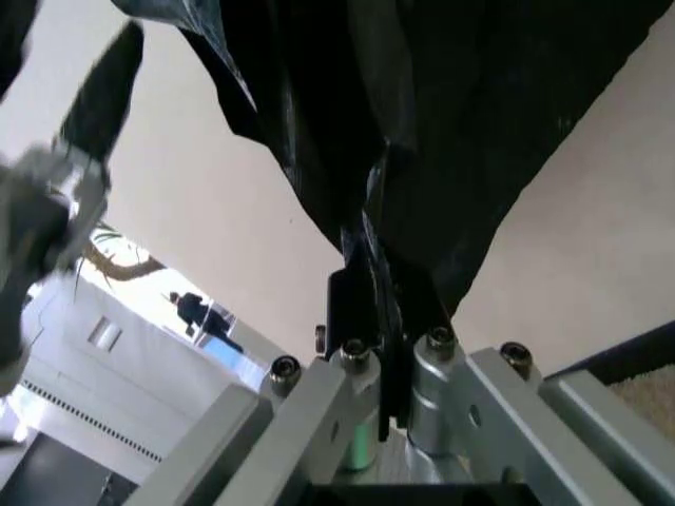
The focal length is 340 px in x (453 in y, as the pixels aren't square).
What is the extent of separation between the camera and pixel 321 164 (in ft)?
0.474

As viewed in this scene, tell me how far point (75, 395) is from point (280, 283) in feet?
2.832

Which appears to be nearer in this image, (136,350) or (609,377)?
(609,377)

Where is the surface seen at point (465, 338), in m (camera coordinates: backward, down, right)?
(-0.549, 0.100, 0.210)

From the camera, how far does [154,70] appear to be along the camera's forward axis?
0.431 metres

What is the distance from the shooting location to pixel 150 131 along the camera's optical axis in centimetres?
48.9

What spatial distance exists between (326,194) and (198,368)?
1238mm

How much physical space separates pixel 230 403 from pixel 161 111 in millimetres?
474

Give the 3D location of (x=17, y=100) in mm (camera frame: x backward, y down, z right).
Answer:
(-535, -182, -496)

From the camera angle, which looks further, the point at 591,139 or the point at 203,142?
the point at 203,142

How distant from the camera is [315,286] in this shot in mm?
585

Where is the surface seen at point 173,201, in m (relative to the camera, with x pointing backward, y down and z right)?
(-0.564, -0.066, -0.264)

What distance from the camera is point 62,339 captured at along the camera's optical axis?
1067 mm

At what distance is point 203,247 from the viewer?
2.001 feet

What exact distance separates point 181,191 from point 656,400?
705mm

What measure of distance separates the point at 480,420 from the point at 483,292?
441 mm

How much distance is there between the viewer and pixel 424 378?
92 mm

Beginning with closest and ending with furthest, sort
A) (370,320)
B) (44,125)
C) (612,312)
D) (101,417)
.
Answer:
(370,320) → (612,312) → (44,125) → (101,417)

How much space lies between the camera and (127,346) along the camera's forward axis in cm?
115.0

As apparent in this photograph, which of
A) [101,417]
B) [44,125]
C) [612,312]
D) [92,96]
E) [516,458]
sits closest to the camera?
[516,458]

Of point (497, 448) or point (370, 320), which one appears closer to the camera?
point (497, 448)

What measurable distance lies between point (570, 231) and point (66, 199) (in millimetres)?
466

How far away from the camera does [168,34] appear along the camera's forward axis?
1.308 ft
